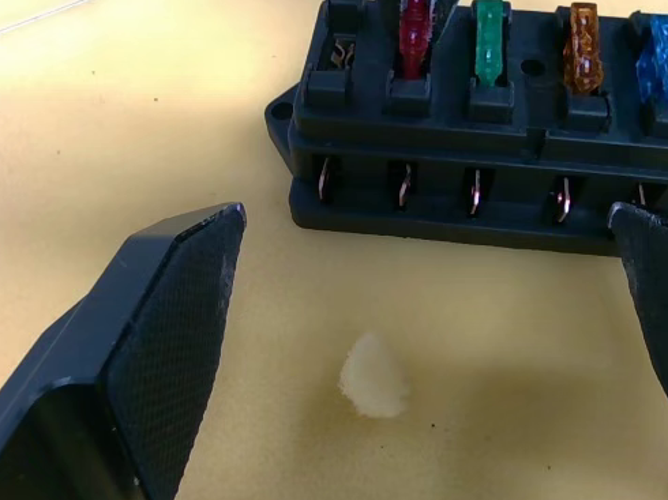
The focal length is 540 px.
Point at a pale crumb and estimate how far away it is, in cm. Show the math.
Location: (372, 380)
Opposite edges: (350, 352), (400, 413)
Span in the image = √((400 − 350)² + (413 − 352)²) = 79 px
Actual span ≈ 1.5 cm
Depth = focal length × actual span / span in the image = 540 × 1.5 / 79 = 10.3 cm
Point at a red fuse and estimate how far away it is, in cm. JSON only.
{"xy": [415, 29], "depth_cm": 10.0}
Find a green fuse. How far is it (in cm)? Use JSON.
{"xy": [488, 8], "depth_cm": 10.8}
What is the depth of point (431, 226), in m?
0.110
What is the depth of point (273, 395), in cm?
10.2
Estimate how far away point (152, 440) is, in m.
0.064
